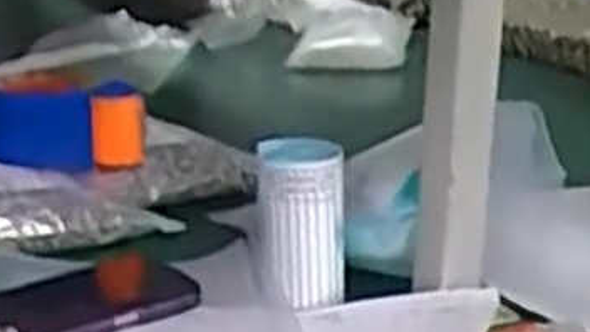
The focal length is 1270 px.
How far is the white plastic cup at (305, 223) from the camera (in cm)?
81.8
